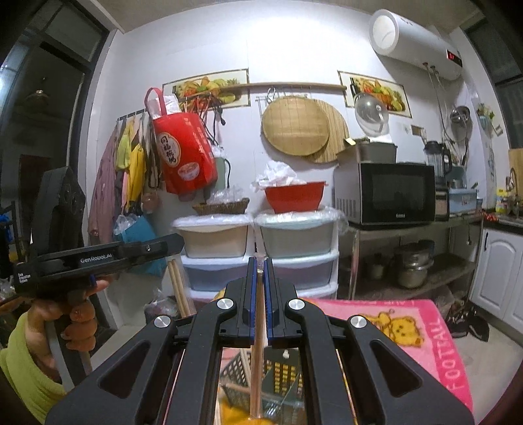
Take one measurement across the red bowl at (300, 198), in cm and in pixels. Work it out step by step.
Actual size ≈ 23.4 cm
Opposite edges: (268, 201), (322, 195)
Size in the image = √((322 − 268)² + (201 − 195)²) = 54 px
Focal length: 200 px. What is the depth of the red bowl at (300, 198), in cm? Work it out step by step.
Distance = focal length × actual size / size in the image = 200 × 23.4 / 54 = 86.7 cm
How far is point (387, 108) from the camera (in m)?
1.034
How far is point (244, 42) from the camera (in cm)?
101.0
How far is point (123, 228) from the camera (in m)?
0.845
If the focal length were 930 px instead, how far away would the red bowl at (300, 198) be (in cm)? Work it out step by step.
Distance = focal length × actual size / size in the image = 930 × 23.4 / 54 = 403.0 cm
